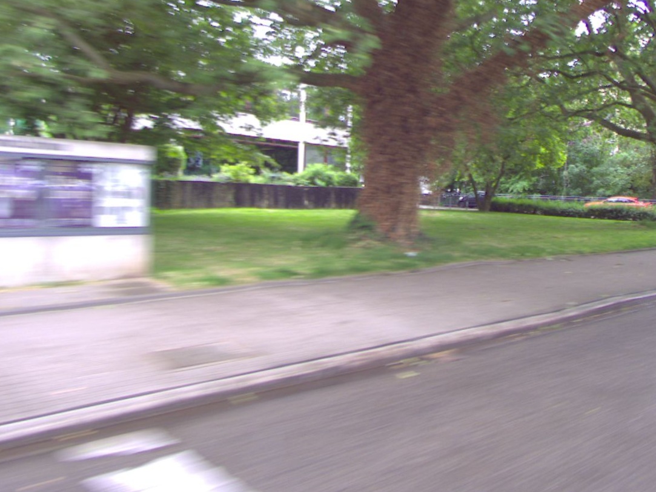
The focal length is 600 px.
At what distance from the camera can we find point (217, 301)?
7497 mm

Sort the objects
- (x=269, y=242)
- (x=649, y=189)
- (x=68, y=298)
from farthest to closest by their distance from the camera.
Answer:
(x=649, y=189), (x=269, y=242), (x=68, y=298)

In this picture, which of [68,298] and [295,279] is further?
[295,279]

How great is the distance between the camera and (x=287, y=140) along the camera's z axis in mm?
47260

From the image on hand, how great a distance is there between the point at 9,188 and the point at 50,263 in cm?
101

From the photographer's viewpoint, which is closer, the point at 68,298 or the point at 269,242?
the point at 68,298

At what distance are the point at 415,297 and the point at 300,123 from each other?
33162 millimetres

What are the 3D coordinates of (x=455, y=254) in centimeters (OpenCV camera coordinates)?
(249, 15, 1174)

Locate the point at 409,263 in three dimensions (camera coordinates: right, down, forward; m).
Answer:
(1.45, 0.30, 10.67)

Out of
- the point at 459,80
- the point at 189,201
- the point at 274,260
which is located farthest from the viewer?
the point at 189,201

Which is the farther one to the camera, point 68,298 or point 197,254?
point 197,254

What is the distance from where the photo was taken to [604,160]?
4676cm

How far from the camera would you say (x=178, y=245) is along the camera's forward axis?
39.5 feet

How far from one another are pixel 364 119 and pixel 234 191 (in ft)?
57.4

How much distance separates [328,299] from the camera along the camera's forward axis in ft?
25.9

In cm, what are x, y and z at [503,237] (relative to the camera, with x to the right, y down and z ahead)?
(482, -22, 1646)

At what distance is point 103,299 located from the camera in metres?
7.16

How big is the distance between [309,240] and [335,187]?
72.6 ft

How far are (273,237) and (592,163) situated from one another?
39878 millimetres

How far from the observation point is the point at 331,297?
794 centimetres

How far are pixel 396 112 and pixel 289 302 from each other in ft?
20.8

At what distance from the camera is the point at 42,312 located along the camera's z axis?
6.59m

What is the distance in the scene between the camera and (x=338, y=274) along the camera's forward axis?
944 centimetres
